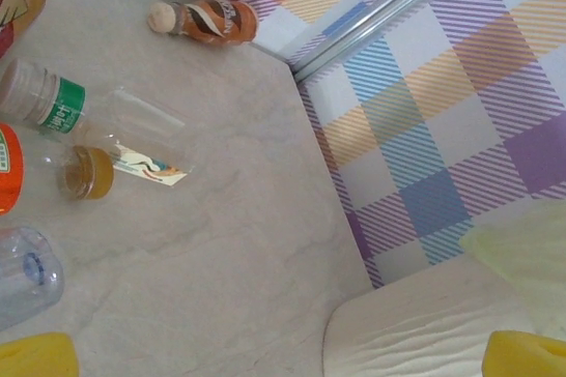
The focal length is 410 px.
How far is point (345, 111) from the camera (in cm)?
76.2
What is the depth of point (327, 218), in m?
0.621
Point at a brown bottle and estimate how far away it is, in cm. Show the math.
Pixel: (216, 22)
Edges: (203, 0), (203, 41)
Size in pixels = 41 − 0 = 41 px
Actual size ≈ 4.9 cm
Distance = focal length × actual size ÷ size in pixels = 410 × 4.9 ÷ 41 = 49.0 cm
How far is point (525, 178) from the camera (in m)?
0.587
